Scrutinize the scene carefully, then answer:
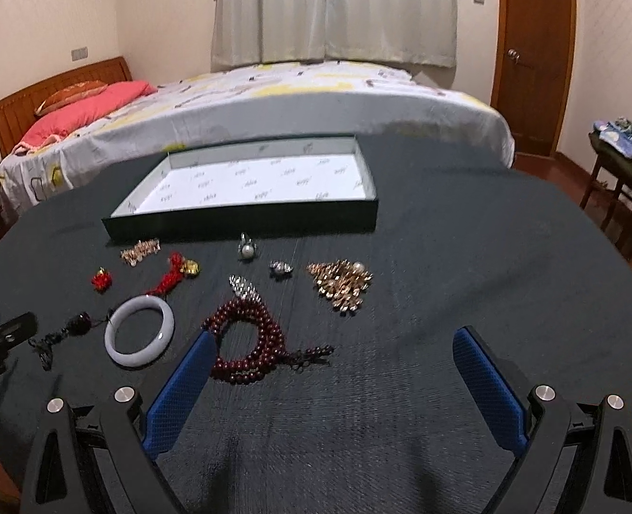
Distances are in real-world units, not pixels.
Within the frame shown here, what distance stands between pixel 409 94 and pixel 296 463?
2.226 ft

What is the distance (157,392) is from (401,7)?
6.976ft

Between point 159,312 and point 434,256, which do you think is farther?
point 434,256

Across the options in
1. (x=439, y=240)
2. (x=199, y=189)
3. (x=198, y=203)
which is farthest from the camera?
(x=199, y=189)

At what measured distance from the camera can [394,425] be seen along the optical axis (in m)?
0.149

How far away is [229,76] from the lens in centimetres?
132.2

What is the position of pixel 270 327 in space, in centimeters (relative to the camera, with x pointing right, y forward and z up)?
(-3.3, 20.2, -5.0)

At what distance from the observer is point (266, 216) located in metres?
0.287

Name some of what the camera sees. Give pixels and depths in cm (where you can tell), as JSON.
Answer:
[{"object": "bangle", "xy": [140, 336]}, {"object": "bead string", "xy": [245, 346]}, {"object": "dark cloth-covered table", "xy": [426, 265], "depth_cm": 25.2}, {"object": "bed", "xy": [235, 112], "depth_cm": 60.5}, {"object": "wooden door", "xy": [535, 41], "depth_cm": 126.8}]

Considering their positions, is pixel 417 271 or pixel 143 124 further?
pixel 143 124

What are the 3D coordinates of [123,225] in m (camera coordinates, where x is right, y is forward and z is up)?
(-0.230, 0.292, 0.036)

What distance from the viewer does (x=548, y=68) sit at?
4.546 ft

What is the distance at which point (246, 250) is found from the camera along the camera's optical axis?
0.263 meters

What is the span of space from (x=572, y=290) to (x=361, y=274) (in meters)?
0.220

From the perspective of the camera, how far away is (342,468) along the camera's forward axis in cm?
13.1

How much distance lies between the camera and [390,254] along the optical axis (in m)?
0.266

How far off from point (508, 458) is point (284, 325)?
7.23 inches

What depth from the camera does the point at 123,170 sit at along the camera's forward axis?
521 millimetres
